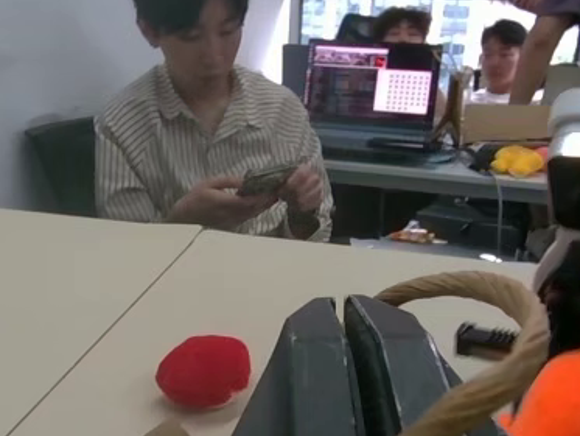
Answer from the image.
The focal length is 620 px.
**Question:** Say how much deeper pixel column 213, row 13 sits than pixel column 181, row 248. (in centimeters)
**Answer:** 18.2

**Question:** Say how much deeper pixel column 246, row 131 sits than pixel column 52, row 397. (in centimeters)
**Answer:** 64.0

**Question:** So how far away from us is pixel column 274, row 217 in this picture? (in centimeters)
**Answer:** 105.5

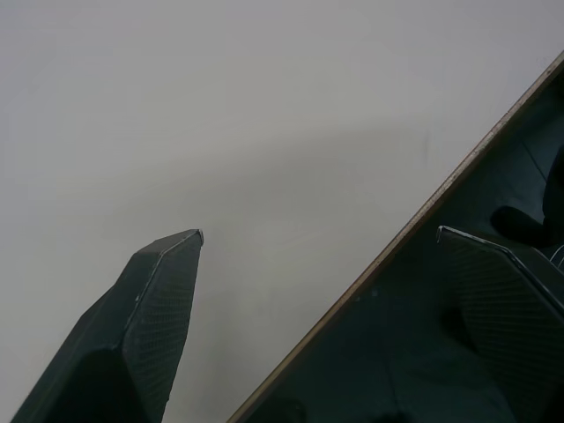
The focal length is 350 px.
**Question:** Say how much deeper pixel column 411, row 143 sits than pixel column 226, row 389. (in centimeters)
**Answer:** 2.9

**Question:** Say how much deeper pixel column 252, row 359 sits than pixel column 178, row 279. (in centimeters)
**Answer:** 2.4

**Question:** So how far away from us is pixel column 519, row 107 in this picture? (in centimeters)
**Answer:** 13.2

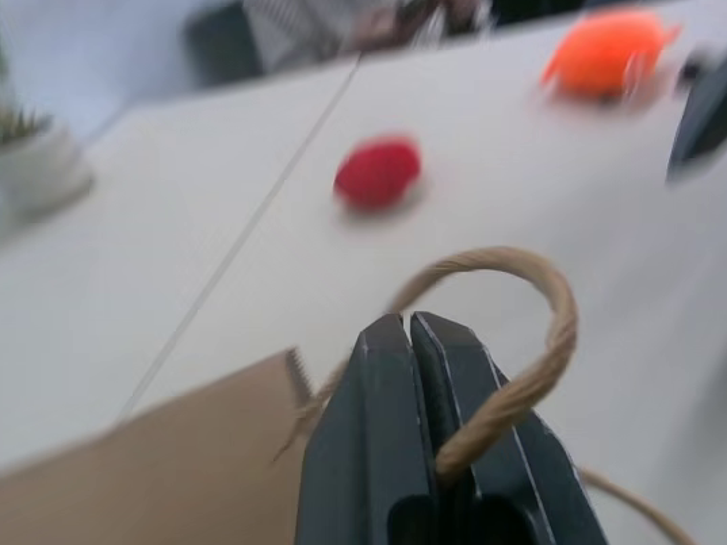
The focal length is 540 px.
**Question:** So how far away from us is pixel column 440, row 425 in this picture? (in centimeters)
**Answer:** 6.5

